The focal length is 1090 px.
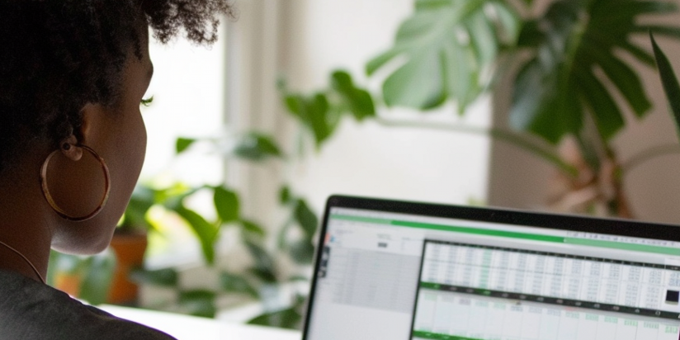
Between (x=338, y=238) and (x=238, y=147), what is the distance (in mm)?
1022

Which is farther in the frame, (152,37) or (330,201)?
(330,201)

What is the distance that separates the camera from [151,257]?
2504mm

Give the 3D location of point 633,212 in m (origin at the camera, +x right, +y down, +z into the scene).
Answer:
(0.73, 0.11, 2.76)

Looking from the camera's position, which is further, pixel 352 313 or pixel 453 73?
pixel 453 73

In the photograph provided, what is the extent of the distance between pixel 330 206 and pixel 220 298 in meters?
1.43

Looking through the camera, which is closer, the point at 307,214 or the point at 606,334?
the point at 606,334

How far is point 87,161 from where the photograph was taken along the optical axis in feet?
2.76

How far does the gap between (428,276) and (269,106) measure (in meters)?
1.57

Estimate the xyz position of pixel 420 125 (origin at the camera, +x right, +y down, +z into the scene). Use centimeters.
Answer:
(18, -10, 246)

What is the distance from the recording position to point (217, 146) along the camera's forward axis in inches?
90.4

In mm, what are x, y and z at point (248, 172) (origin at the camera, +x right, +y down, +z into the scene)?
(-228, 5, 2714)

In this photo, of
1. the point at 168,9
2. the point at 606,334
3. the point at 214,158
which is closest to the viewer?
the point at 168,9

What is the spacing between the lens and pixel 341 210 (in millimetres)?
1255

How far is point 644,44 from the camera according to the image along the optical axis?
9.14ft

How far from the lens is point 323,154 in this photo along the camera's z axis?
106 inches

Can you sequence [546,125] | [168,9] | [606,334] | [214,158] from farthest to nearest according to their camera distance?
[214,158], [546,125], [606,334], [168,9]

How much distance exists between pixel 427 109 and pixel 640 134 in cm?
96

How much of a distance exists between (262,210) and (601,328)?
1.69 meters

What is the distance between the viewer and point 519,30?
7.24ft

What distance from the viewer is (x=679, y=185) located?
2899 mm

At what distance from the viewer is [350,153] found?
2665 mm

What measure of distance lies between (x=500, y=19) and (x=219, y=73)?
0.71 meters
